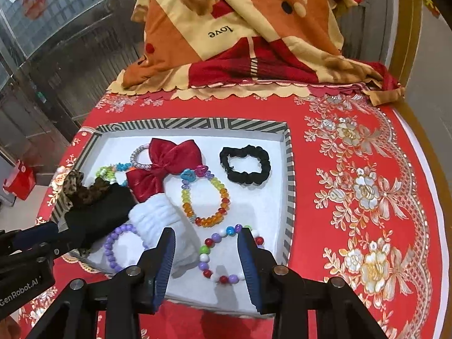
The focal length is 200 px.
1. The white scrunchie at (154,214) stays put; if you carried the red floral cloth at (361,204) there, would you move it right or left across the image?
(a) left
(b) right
a
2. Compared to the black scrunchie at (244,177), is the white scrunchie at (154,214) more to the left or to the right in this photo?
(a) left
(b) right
a
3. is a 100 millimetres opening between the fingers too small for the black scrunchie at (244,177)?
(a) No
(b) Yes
a
